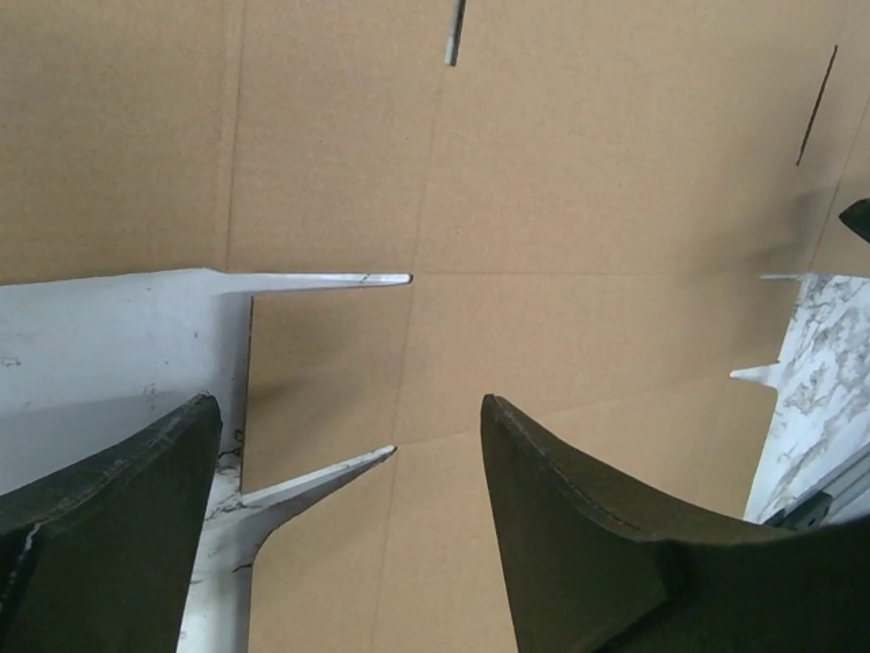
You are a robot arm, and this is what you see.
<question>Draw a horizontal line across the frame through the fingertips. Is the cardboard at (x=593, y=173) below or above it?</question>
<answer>In the frame, the cardboard at (x=593, y=173) is above the fingertips.</answer>
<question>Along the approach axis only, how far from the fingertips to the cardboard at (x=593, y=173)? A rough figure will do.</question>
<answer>Something like 10 cm.</answer>
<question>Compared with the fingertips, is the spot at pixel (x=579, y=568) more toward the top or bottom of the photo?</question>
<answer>The spot at pixel (x=579, y=568) is closer to the bottom edge than the fingertips.</answer>
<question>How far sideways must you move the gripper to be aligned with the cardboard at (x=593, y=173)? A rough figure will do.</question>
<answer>Roughly 9 cm to the right.</answer>
